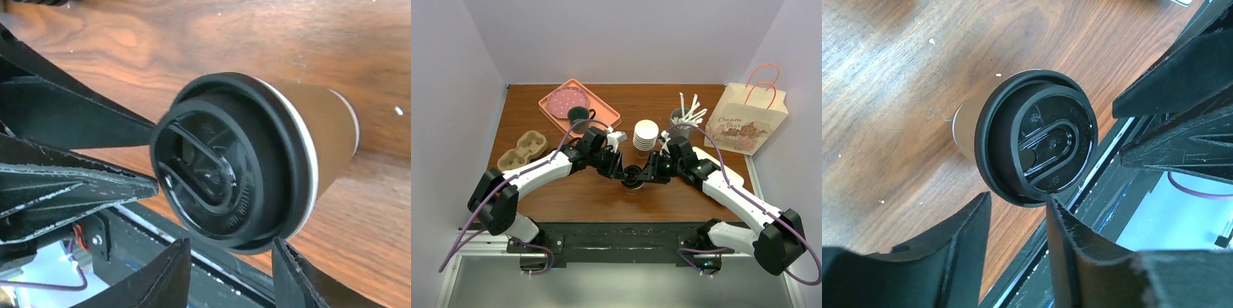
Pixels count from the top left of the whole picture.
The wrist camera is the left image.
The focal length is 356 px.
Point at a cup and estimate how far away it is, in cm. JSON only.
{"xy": [239, 163], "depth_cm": 15.1}
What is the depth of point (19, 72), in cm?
15.2
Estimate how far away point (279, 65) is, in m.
0.243
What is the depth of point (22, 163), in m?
0.138
